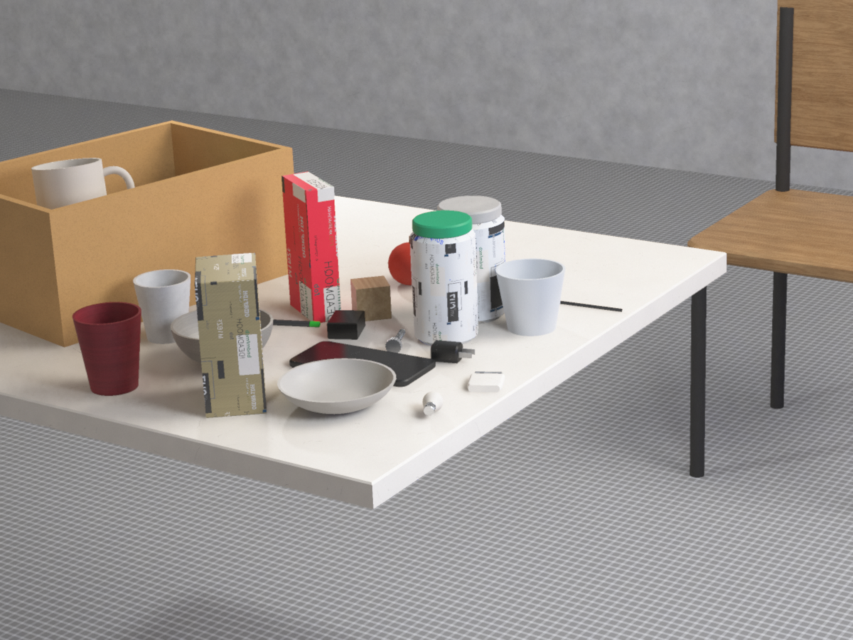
Now find how far the point at (301, 306) is from the box at pixel (229, 335). Say it as you would aloud.
one foot
Checking: how far is the cup at pixel (110, 345) from my camera right now? Say it as you would aloud.
seven feet
How far is the point at (295, 158) from the point at (355, 360)? Say it as you would aloud.
twelve feet
i need the depth for the bowl at pixel (337, 385)
Say it as you would aloud.
seven feet
What depth would a depth sensor at the camera report for the point at (301, 306)? Say it as you would aloud.
eight feet
